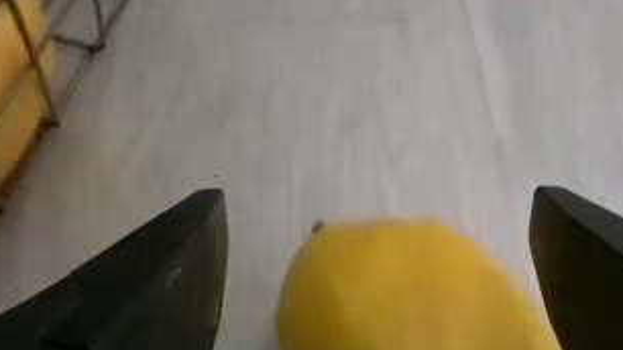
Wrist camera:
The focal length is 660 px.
The point at (361, 292) is it farther from camera than the point at (316, 62)? Format: JSON
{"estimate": false}

Let me know the depth of the point at (514, 322). Measure in cm. Format: JSON
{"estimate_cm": 14.6}

Distance of the point at (170, 310) from the lens in cm? Format: JSON
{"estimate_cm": 7.9}

How far from the camera would you say the point at (112, 131) is in cm? Format: JSON
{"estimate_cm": 20.7}

